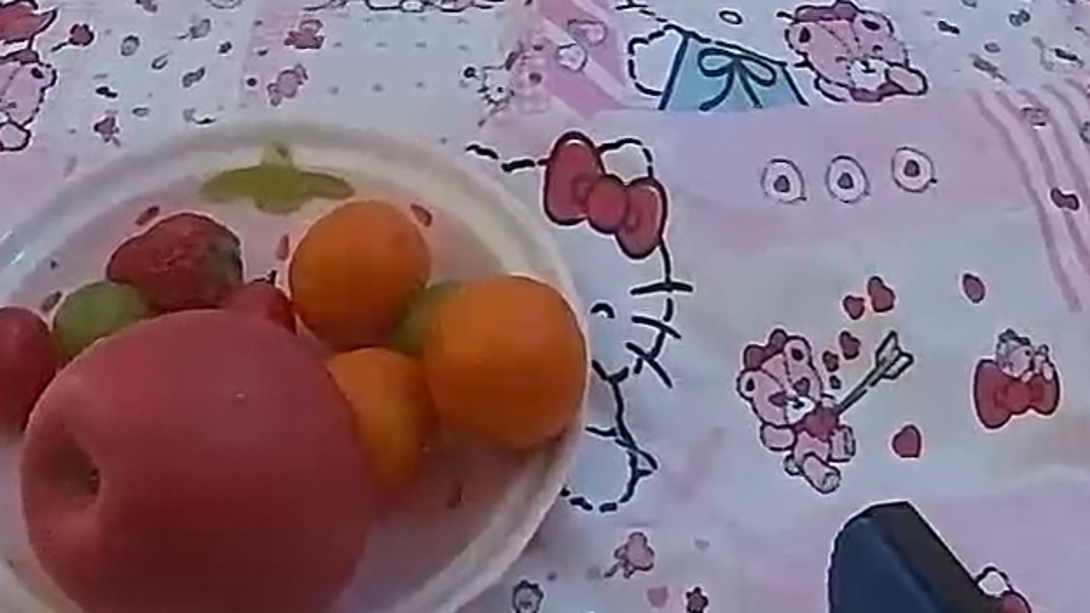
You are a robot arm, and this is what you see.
Does moving the small orange seen at [502, 353] a short way to the left in the image take it farther from the small red fruit seen at [7, 360]?
[a] yes
[b] no
-> [b]
Suppose two copies of the small red fruit seen at [7, 360] slid sideways at the same speed in opposite directions. Which way, left or right, is the one that exits the photo last going?
[a] right
[b] left
-> [a]
If someone at the camera is told to take the leftmost of the two, which do they pick, the strawberry seen at [182, 266] or the small orange seen at [502, 353]?
[a] the strawberry
[b] the small orange
-> [a]
